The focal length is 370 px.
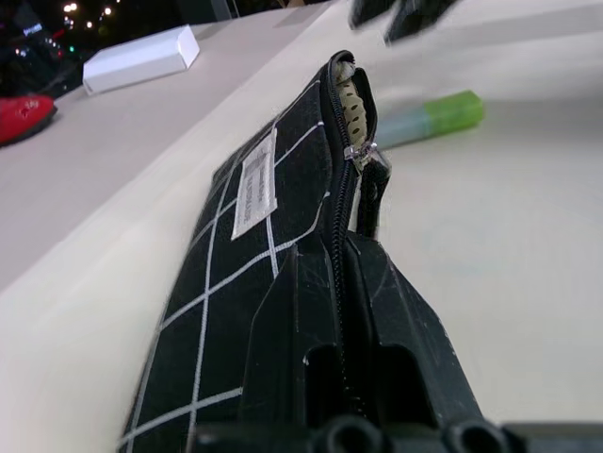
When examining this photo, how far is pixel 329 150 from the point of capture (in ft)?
0.413

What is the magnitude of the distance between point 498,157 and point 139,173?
292 mm

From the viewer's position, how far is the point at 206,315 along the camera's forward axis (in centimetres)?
14.5

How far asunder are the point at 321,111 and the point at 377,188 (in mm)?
42

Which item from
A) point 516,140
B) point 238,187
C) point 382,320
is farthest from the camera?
point 516,140

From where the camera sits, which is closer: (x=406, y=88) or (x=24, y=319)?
(x=24, y=319)

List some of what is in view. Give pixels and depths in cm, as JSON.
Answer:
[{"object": "flat fabric grid pouch", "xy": [255, 245], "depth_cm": 14.2}]

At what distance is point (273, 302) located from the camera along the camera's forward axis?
71mm

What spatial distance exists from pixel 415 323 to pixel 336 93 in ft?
0.336

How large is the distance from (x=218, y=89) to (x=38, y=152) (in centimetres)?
24.0

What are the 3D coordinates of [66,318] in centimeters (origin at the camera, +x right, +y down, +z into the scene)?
(-14.1, 5.5, 21.8)

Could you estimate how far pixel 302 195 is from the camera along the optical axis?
0.128 m

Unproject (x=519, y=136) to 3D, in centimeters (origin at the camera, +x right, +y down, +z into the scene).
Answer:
(13.4, -5.5, 23.4)

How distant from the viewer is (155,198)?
0.976ft

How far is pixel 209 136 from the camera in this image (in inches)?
14.24

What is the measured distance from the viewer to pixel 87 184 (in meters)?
0.353

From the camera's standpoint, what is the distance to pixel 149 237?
0.259 metres
